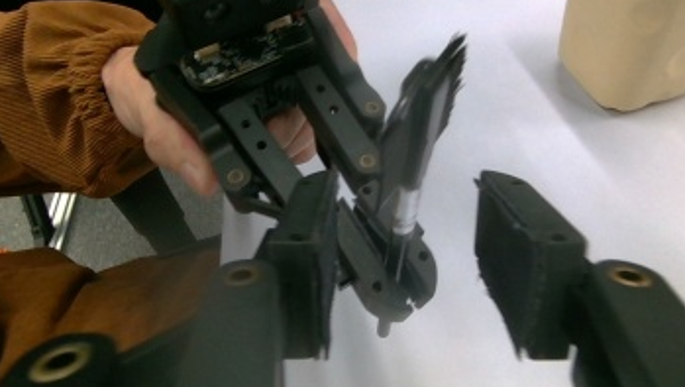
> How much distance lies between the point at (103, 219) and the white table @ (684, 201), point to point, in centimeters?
roughly 144.2 centimeters
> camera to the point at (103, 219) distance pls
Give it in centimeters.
roughly 134.3 centimeters
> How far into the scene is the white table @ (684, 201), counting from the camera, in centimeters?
roughly 24.4 centimeters
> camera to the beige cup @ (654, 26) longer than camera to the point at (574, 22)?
no
